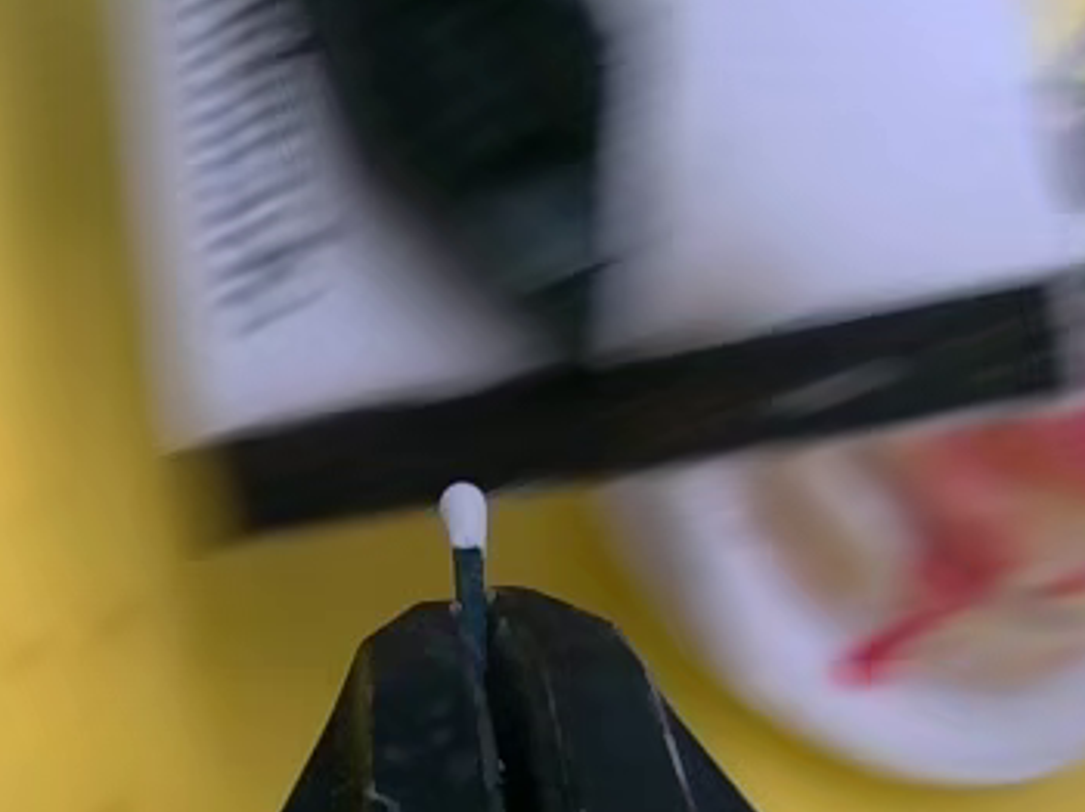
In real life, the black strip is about 8 cm long.
